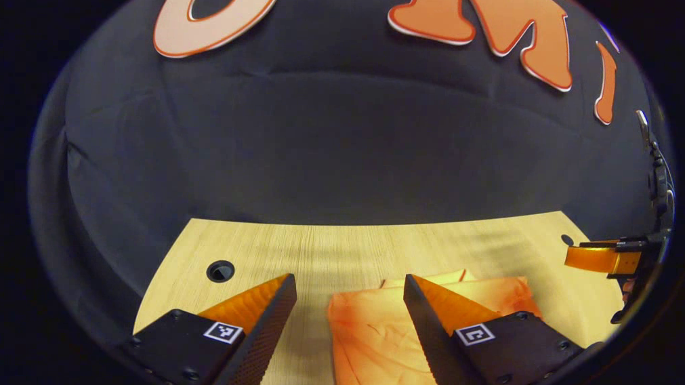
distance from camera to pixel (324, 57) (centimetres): 24.1
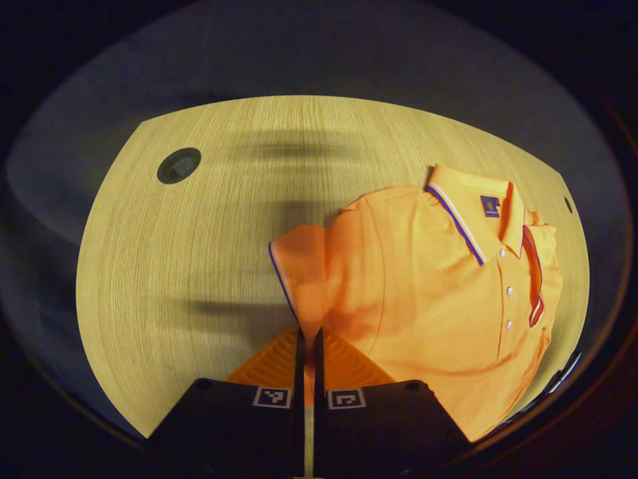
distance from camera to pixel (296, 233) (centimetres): 17.1
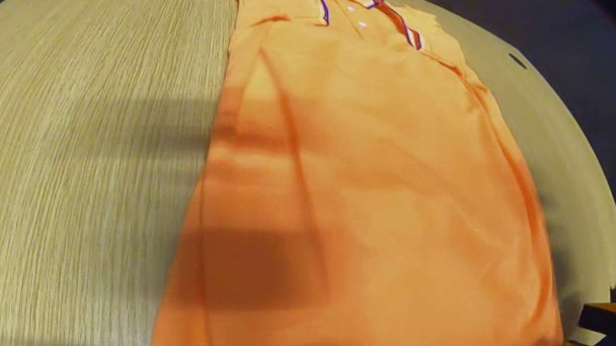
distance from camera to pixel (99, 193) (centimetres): 15.8
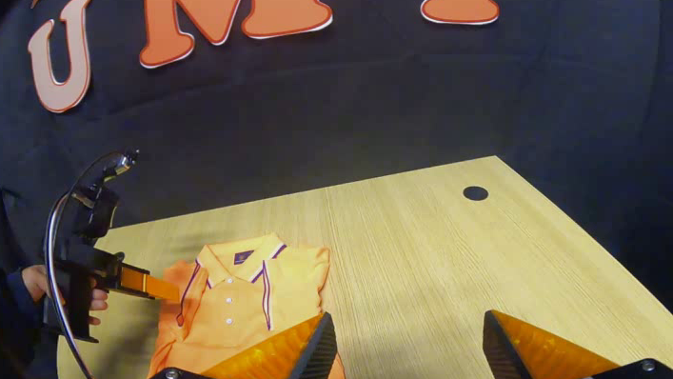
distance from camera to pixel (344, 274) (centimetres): 45.6
